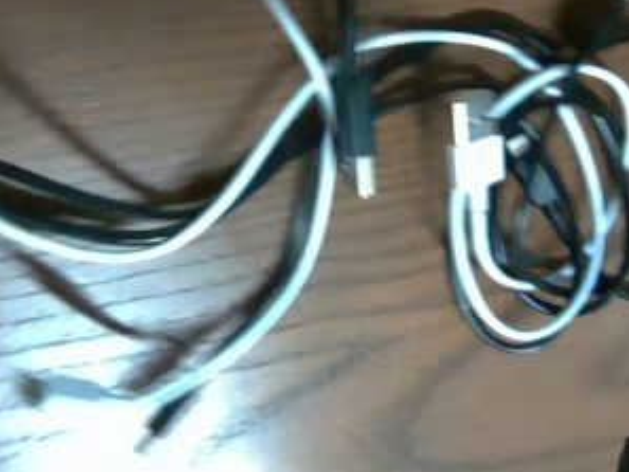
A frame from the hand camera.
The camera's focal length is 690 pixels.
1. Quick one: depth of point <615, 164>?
23.9 centimeters
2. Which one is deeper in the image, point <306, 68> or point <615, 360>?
point <615, 360>
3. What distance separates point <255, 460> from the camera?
22.2 centimeters
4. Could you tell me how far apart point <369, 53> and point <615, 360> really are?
16.2 centimeters
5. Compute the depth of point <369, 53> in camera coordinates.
19.9 centimeters
